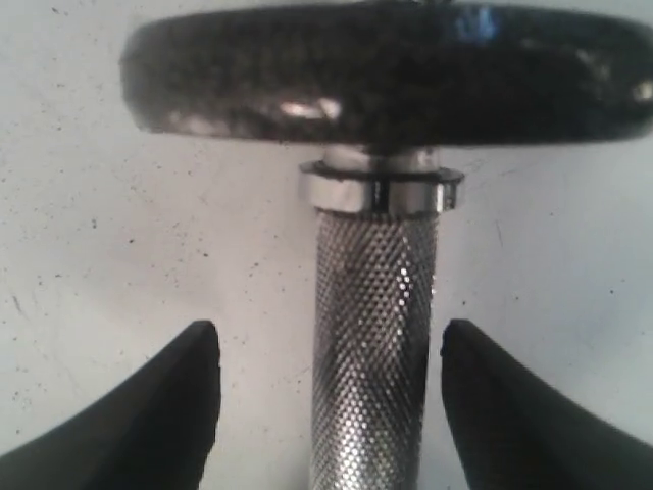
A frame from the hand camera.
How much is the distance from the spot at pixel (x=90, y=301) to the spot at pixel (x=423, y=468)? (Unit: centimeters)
Roughly 12 centimeters in a straight line.
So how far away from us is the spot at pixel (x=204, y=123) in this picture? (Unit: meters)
0.06 meters from the camera.
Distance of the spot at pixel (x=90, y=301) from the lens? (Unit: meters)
I'd estimate 0.14 meters.
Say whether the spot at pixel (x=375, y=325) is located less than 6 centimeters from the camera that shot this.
No.
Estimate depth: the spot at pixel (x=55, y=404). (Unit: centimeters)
Somewhere near 14 centimeters.
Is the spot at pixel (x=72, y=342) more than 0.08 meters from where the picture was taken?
Yes.
